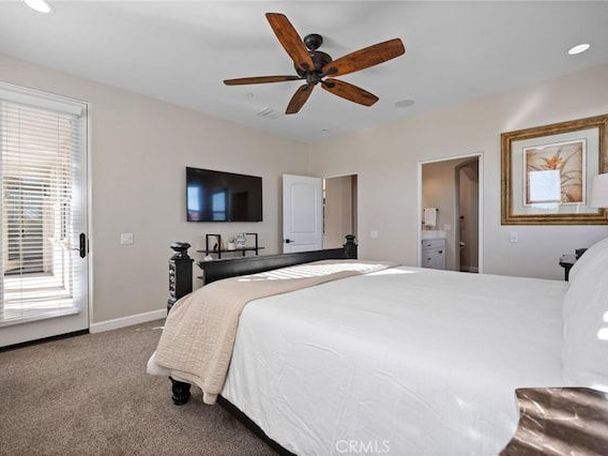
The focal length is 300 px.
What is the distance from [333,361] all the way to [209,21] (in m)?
2.49

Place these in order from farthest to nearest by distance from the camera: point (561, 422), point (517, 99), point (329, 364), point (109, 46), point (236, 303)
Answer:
point (517, 99) → point (109, 46) → point (236, 303) → point (329, 364) → point (561, 422)

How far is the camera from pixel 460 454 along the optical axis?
0.76m

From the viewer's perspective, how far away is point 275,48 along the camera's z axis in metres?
2.57

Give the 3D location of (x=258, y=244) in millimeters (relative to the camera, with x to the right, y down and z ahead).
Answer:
(-731, 266, 4762)

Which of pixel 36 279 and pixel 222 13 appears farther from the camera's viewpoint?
pixel 36 279

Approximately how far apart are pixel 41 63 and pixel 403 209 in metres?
4.40

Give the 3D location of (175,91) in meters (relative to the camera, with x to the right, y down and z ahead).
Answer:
(-1.48, -1.57, 3.41)

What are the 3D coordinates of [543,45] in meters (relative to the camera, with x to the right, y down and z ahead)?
(2.03, -1.55, 2.52)

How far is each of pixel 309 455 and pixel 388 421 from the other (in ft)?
1.27

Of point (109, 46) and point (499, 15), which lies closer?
point (499, 15)

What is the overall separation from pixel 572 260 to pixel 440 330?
2222 mm

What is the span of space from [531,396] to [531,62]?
10.7ft

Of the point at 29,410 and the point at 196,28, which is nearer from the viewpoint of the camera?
the point at 29,410

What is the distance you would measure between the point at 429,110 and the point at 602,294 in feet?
12.2

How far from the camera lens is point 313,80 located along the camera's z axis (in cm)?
236

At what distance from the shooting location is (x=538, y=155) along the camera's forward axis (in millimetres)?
3201

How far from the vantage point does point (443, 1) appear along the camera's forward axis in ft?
6.70

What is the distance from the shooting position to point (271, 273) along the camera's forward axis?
2154 mm

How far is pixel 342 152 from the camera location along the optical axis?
16.6 feet

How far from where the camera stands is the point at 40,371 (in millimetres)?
2303

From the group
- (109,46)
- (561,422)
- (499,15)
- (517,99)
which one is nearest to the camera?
(561,422)

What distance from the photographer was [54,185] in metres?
2.96
